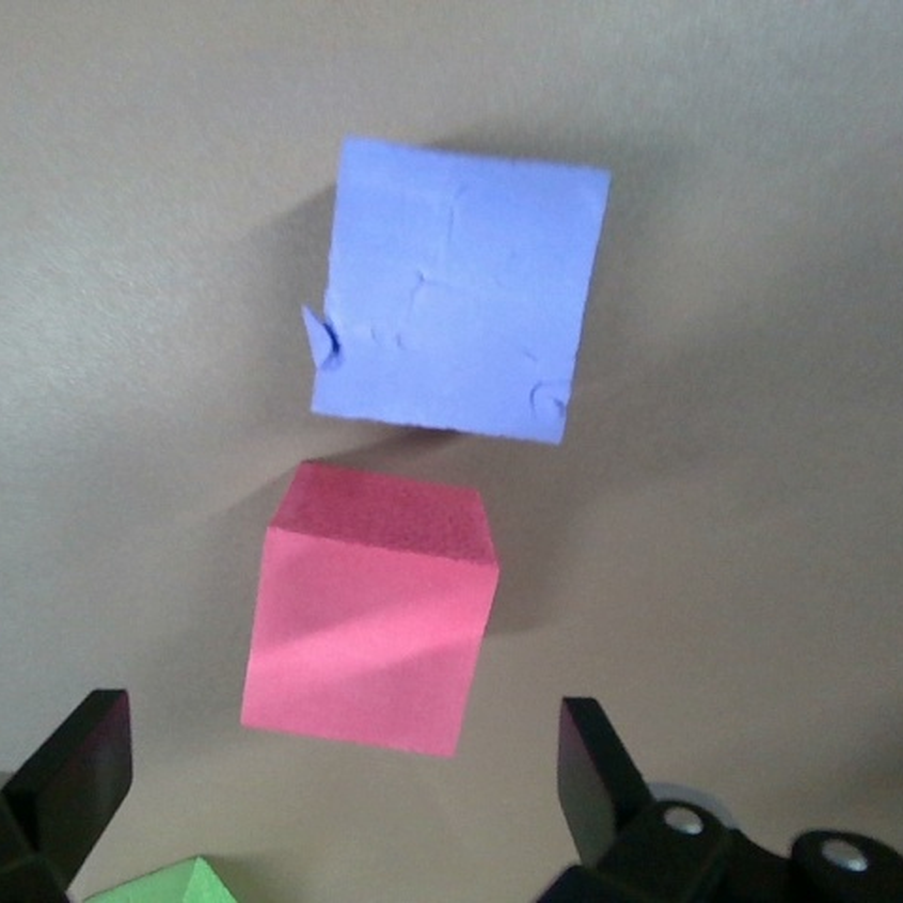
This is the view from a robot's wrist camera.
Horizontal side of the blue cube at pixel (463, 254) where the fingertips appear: left
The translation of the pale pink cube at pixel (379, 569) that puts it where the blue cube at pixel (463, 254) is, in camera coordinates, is 1.9 centimetres right, 7.3 centimetres up and 2.2 centimetres back.
